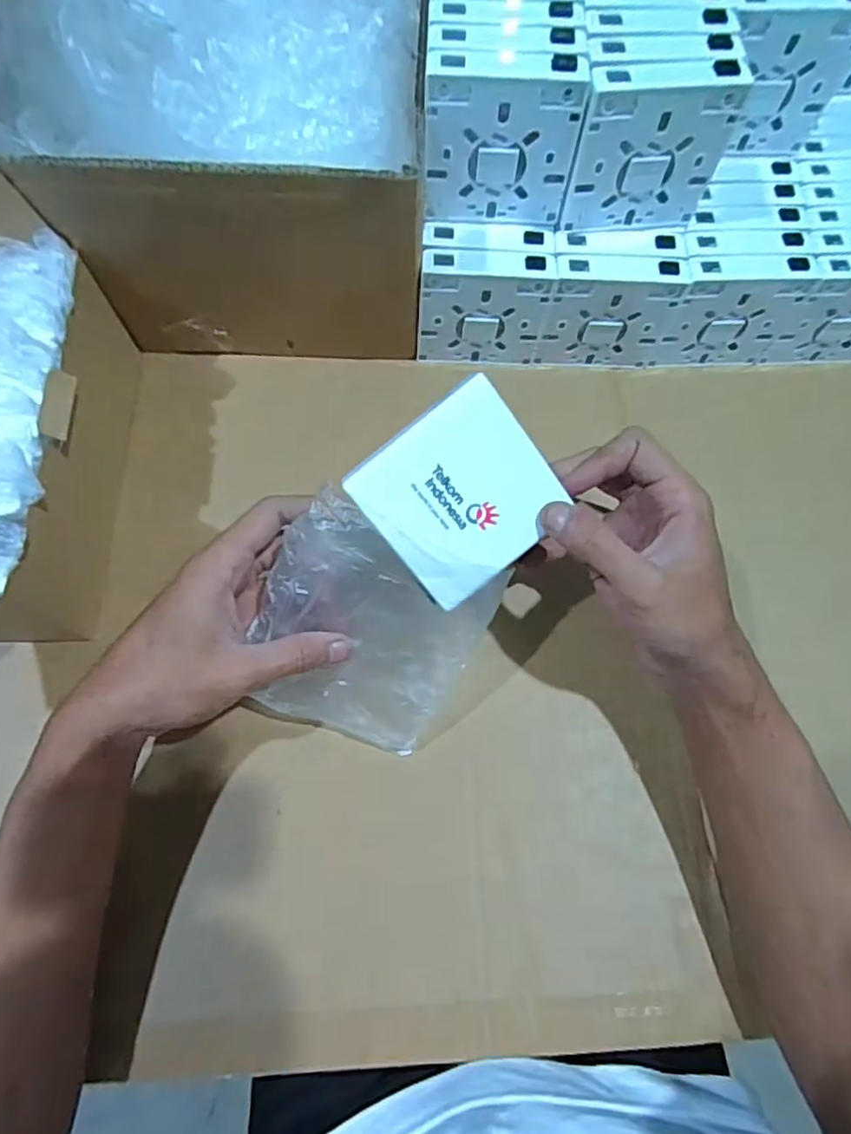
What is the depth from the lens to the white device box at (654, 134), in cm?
36.8
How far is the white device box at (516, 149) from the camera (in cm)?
36.5
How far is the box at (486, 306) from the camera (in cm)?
43.1
